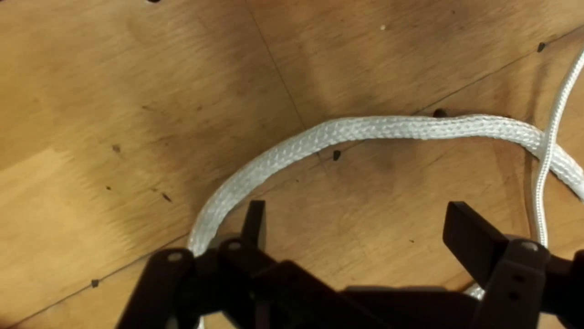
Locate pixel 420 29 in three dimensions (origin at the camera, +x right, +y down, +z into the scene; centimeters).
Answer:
(7.5, -8.0, 19.6)

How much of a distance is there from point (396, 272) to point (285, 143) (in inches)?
4.79

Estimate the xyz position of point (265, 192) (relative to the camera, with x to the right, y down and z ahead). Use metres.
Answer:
(-0.016, 0.016, 0.203)

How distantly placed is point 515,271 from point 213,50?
16.3cm

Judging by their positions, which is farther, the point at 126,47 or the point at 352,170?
the point at 352,170

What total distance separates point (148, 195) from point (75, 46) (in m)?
0.084

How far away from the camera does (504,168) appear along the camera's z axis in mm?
229

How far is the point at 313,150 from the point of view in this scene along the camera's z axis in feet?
0.647

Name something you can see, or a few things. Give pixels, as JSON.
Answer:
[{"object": "thinner white cord", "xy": [539, 197]}, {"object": "thick white braided rope", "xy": [392, 127]}]

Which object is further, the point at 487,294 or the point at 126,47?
the point at 126,47

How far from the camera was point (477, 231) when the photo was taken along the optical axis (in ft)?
0.434

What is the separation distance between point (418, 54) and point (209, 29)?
12.1cm

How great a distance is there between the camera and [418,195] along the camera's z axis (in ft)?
0.728

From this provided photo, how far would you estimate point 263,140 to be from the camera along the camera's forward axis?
19.5 cm

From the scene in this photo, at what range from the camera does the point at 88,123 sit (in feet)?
0.579

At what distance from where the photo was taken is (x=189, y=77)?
0.591 ft

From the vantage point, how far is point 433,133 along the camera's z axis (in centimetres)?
20.5
